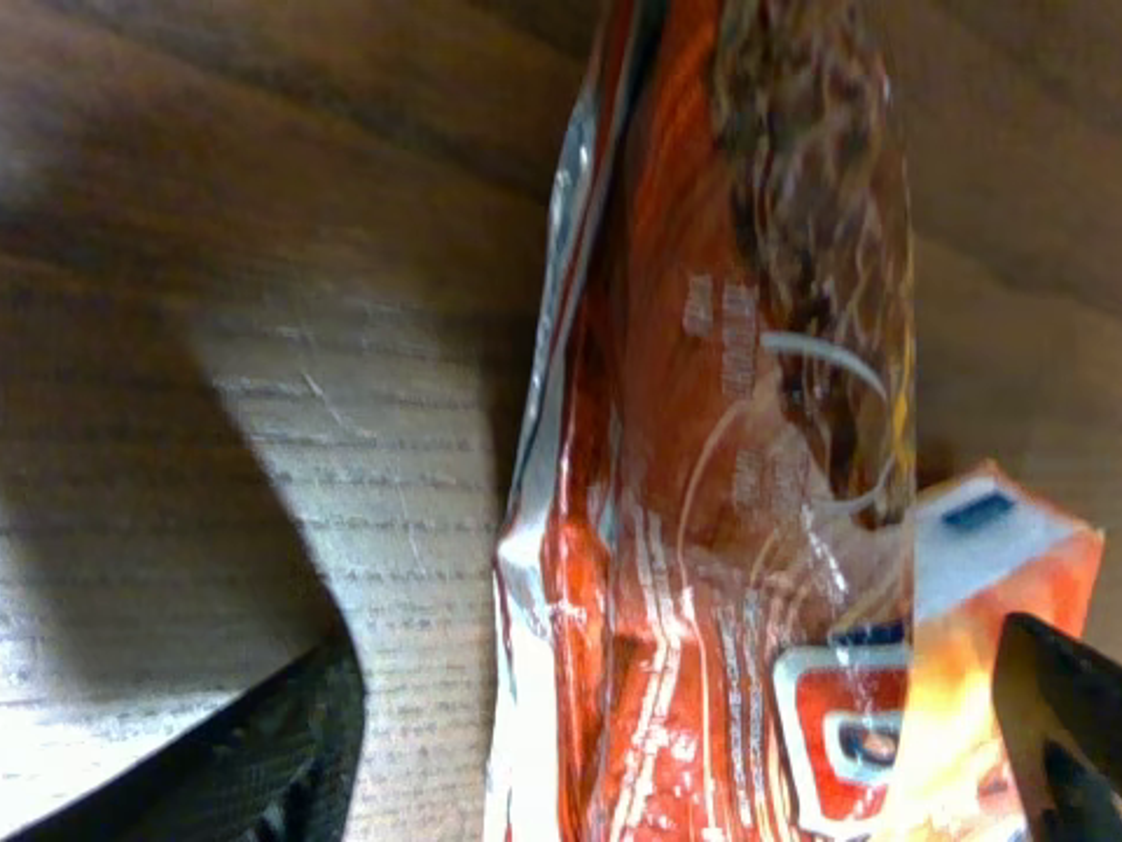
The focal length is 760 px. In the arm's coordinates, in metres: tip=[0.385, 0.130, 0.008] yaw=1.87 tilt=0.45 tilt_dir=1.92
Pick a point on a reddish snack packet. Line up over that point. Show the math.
Reddish snack packet: at (704, 548)
Spot straight below the gripper: (653, 696)
Offset right in the picture ≈ 0.000 m
Offset up in the picture ≈ 0.028 m
Picture right, in the arm's axes = (cos(yaw), sin(yaw)) = (cos(1.87), sin(1.87)) = (-0.295, 0.956)
Picture up, in the arm's axes = (-sin(yaw), cos(yaw)) = (-0.956, -0.295)
Move = offset right × picture right + offset up × picture up = 0.000 × (-0.295, 0.956) + 0.028 × (-0.956, -0.295) = (-0.027, -0.008) m
Target = tip + move = (0.385, 0.130) + (-0.027, -0.008) = (0.358, 0.122) m
Distance to move = √((-0.027)² + (-0.008)²) = 0.028 m
Lined up to begin with (within 0.02 m)? 0.028 ≥ 0.02, so no
